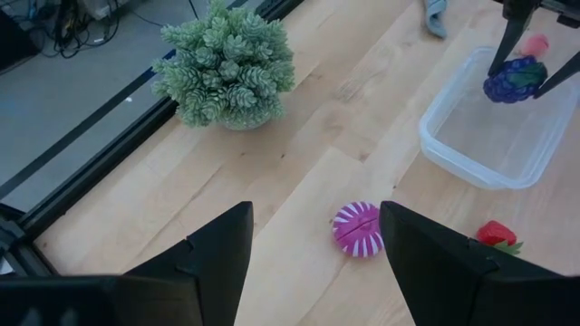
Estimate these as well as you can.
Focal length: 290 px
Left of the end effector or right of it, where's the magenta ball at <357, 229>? right
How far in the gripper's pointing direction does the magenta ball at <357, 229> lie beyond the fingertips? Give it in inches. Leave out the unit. 5.7
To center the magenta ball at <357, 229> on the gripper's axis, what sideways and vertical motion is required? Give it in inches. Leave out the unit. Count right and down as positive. [2.0, 3.8]
